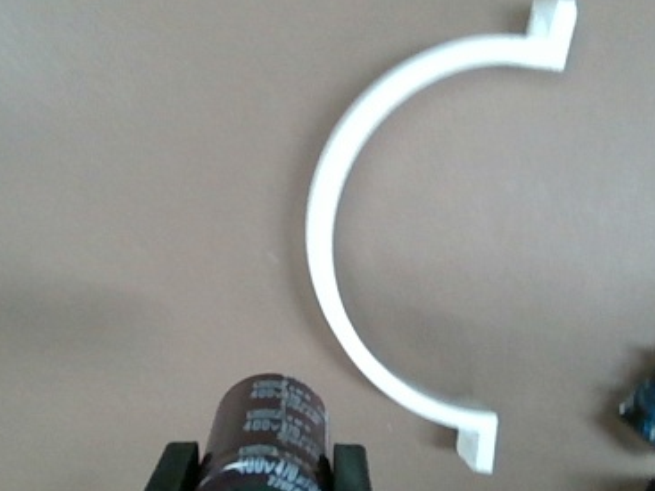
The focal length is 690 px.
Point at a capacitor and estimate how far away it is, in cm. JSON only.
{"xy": [261, 477], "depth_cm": 13.4}
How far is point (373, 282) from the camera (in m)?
0.30
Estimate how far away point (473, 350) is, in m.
0.31
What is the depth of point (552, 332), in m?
0.32
